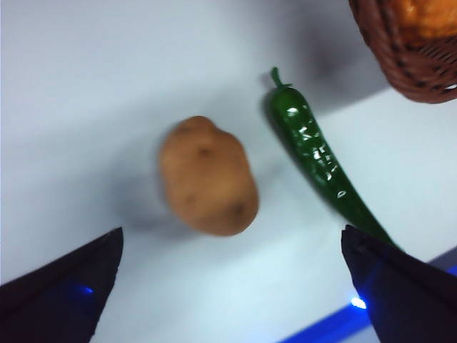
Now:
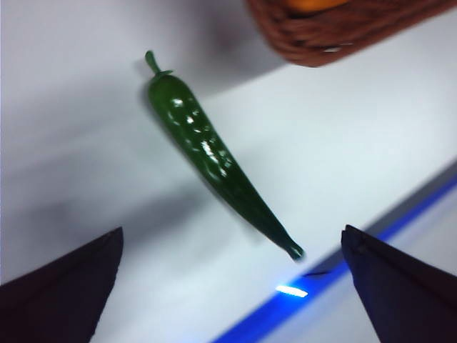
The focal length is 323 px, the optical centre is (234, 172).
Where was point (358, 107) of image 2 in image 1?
out of view
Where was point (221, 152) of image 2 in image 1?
[327, 157]
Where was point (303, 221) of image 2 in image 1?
[399, 228]
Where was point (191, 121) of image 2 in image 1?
[305, 128]
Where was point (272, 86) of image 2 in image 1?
[376, 98]
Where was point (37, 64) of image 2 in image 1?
[182, 76]
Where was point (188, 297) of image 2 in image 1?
[288, 282]
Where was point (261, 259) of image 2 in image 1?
hidden
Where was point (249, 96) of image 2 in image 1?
[354, 107]
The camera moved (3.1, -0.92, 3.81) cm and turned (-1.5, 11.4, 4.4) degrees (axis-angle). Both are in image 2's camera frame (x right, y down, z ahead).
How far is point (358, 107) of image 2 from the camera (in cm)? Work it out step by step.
Match in image 1: out of view, so can't triangulate
Depth ≈ 31.8 cm
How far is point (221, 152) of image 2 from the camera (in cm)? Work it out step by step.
Match in image 1: (327, 157)
Lens distortion: small
Without the rotation = (327, 157) rotated by (1.5, -11.4, -4.4) degrees = (259, 145)
Shift in x = 259 − 221 = 38 px
Pixels from centre = 259 − 234 = 25 px
Depth = (focal length × move right − pixels from centre × move ahead) ÷ shift = (323 × 3.1 − 25 × 3.81) ÷ 38 = (1001.3 − 95.25) ÷ 38 = 906.05 ÷ 38 = 23.8 cm
